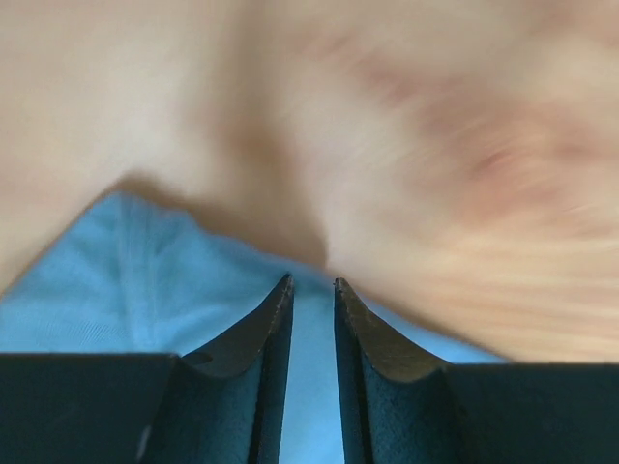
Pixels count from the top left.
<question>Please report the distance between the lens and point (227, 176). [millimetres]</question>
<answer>132 mm.</answer>
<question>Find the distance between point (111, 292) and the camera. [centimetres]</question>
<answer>14.4 cm.</answer>
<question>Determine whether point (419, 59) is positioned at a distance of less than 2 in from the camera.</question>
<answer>No.</answer>
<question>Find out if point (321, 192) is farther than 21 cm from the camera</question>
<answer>No.</answer>
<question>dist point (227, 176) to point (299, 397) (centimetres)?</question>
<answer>12.4 cm.</answer>
